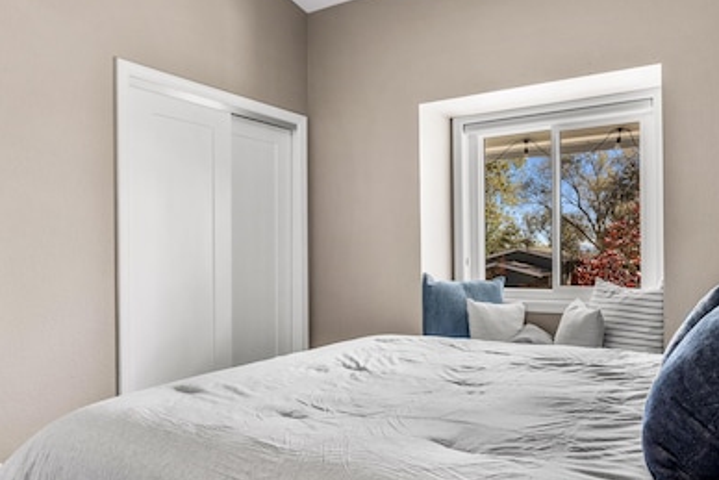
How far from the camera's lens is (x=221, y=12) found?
3400 millimetres

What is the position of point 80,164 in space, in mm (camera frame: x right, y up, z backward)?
(-1197, 329, -2774)

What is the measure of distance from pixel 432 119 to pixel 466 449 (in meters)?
2.64

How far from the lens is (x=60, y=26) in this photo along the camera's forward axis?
271cm

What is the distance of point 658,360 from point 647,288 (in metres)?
1.18

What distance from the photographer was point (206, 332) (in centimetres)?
335

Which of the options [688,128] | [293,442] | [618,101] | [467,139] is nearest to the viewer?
[293,442]

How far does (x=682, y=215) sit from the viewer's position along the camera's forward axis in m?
2.50

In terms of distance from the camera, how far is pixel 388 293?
11.6ft

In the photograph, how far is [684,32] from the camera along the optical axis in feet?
8.19

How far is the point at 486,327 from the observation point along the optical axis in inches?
125

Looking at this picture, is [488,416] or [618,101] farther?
[618,101]

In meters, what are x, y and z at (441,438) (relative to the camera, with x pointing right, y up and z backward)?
(0.18, -0.42, -1.21)

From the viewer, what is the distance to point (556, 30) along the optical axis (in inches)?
113

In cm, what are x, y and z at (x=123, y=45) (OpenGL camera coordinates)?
(-108, 90, -293)

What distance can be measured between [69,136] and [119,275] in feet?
2.11

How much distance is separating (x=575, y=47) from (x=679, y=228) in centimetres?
103

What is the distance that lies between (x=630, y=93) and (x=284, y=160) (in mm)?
2117

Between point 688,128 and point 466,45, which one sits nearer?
point 688,128

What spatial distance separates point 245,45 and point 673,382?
10.4 ft

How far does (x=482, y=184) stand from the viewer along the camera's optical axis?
3.68 meters

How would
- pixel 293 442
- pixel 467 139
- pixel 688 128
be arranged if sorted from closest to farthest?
1. pixel 293 442
2. pixel 688 128
3. pixel 467 139

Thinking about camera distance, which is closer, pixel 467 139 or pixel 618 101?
pixel 618 101
